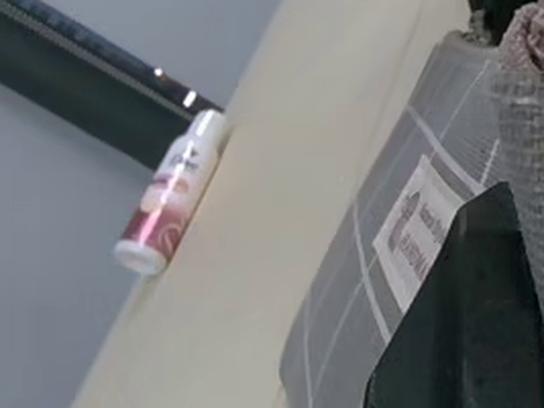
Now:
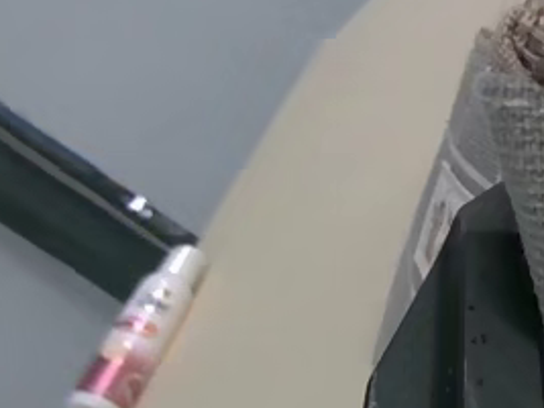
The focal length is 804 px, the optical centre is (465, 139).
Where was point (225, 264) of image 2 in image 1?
[247, 127]
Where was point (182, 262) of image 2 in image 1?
[206, 125]
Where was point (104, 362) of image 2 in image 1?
[144, 214]
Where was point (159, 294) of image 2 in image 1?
[188, 154]
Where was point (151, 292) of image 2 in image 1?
[181, 153]
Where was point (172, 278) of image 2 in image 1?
[198, 139]
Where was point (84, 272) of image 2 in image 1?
[120, 147]
